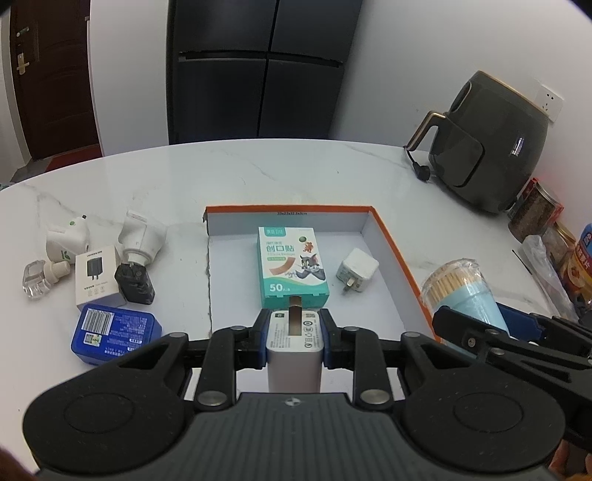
Trimming a strip off just one side edge, which side, left or right, would you crop to cut out the black adapter near (135, 283) but keep the white charger block near (295, 346)?
left
If the image were mistakenly rotated a full 360 degrees, which side of centre would the black adapter near (135, 283) land on, left or right?
left
Which would be the incorrect pick if the instruction was 'take the one on the right in this view', the white charger block near (295, 346) or the dark air fryer?
the white charger block
Assuming they are the same real size, which would fill less of this camera's frame, the white charger block near (295, 346) or the dark air fryer?
the dark air fryer
